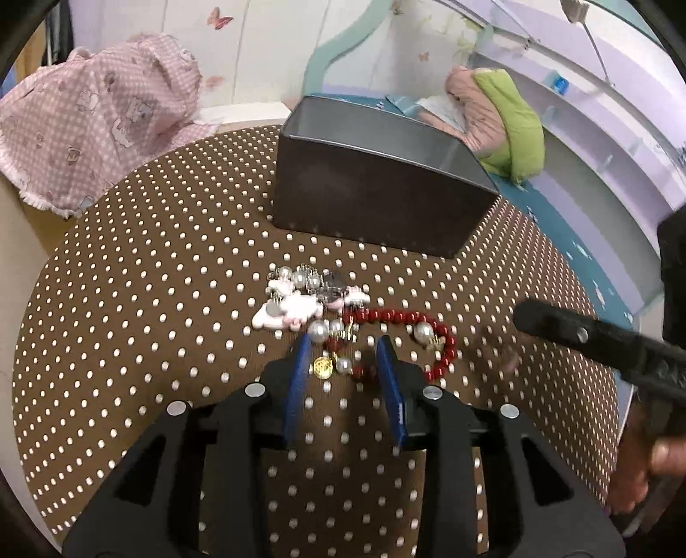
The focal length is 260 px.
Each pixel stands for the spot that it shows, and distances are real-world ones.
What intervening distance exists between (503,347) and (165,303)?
218mm

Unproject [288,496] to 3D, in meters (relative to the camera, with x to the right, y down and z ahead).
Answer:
(-0.024, 0.095, 0.083)

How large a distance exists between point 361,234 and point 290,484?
0.154 metres

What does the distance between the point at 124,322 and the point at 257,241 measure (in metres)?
0.099

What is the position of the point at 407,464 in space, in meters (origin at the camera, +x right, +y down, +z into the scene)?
(0.031, 0.091, 0.102)

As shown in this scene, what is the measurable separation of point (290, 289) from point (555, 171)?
1.747 m

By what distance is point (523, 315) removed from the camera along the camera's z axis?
0.108 metres

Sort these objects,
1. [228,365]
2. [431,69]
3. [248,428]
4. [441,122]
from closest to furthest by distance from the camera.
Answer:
[248,428] → [228,365] → [441,122] → [431,69]

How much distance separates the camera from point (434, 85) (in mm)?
1392

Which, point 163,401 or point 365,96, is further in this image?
point 365,96

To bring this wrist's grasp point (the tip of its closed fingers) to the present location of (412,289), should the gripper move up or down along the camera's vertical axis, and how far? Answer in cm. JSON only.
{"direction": "up", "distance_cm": 2.6}

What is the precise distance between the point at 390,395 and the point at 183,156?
0.265 m

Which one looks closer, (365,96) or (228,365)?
(228,365)

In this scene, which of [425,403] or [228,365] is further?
[228,365]

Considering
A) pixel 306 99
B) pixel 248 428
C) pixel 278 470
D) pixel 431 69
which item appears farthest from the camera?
pixel 431 69

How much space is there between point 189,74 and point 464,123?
1.266 metres

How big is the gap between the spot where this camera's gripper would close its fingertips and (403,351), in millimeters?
36

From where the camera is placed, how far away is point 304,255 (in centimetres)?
16.5

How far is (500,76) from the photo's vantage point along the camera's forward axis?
2.824 ft

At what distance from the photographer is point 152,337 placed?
10.9cm

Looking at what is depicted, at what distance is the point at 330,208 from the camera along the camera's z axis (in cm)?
16.1

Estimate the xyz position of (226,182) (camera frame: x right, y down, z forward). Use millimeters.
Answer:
(-96, -78, 192)

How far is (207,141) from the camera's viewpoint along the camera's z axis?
0.751 feet

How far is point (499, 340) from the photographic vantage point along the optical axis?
16.1 cm

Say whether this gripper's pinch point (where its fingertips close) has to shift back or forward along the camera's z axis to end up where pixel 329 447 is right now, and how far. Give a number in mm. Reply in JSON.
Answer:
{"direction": "back", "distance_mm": 29}

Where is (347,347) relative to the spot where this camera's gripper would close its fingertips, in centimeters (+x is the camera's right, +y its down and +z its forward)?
(0.2, 0.2, 0.4)

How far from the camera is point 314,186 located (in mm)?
146
